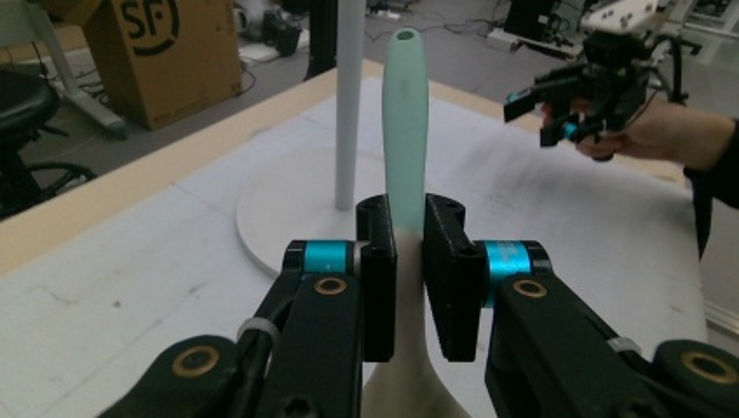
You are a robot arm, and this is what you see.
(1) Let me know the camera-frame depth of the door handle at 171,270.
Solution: I don't see any door handle in this image.
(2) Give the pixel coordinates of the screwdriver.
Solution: This image doesn't seem to have a screwdriver in it.
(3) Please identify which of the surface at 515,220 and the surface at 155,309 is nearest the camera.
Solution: The surface at 155,309.
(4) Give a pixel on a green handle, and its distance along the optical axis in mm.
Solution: 405,131, 122 millimeters
